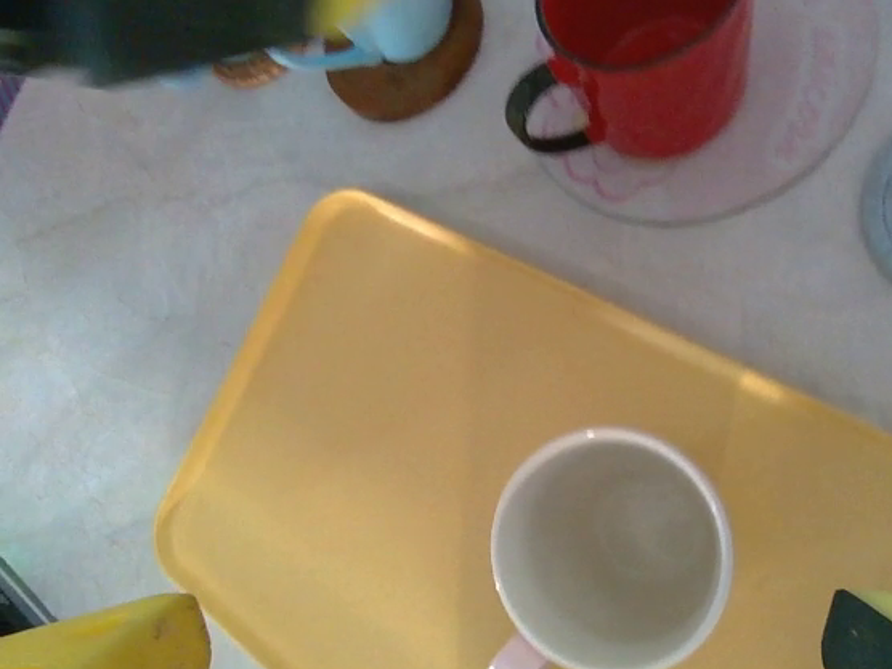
If the white cup at pixel x=610, y=554 marks the destination, how far should the brown coaster at pixel x=408, y=81 travel left/right, up/down and forward/back as the camera sees it?
11.0 cm right, 26.9 cm down and 8.5 cm back
Does a leftward translation of the gripper move it toward the yellow tray at pixel x=353, y=416? Answer yes or no.
Yes
Along the camera's axes, how far is it from the white cup at pixel x=610, y=554 to the blue cup at pixel x=400, y=32 in each of left/right, up/down and forward/back?
11.0 cm left, 28.1 cm up and 5.3 cm forward
Image-space vertical direction needed to move the brown coaster at pixel x=408, y=81 onto the yellow tray at pixel x=353, y=416: up or down?
Down
